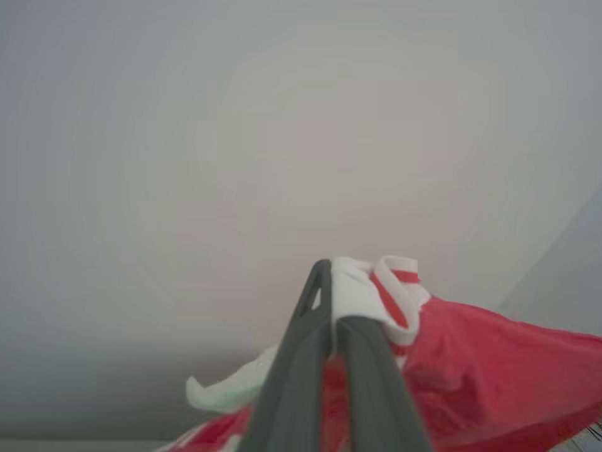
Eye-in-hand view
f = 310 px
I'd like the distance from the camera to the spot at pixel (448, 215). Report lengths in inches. 14.6 inches
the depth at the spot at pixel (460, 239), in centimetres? 39.4 centimetres
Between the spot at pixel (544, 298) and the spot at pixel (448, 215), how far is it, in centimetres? 29.6 centimetres
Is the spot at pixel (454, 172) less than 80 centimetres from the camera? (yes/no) yes
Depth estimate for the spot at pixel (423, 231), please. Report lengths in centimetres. 37.6 centimetres
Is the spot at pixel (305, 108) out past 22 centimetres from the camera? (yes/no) yes
